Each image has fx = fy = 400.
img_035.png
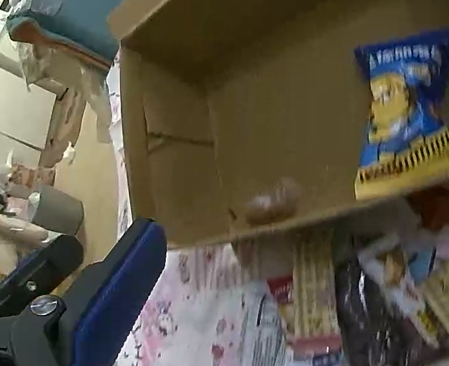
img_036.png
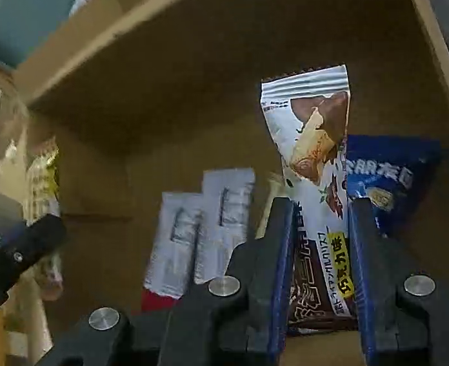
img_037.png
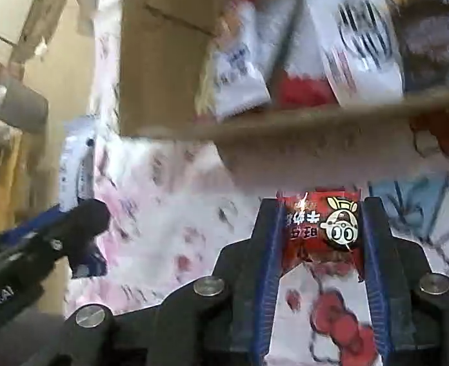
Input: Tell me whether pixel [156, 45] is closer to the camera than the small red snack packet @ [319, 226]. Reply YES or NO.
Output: NO
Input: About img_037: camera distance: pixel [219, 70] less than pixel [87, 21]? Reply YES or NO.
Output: YES
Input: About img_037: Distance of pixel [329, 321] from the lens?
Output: Roughly 24.1 centimeters.
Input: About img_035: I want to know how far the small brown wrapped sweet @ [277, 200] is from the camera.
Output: It's 31.1 centimeters away.
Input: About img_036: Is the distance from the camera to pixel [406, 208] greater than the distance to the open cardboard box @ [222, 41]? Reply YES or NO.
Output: NO
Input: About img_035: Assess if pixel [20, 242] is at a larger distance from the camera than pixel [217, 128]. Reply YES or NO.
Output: YES
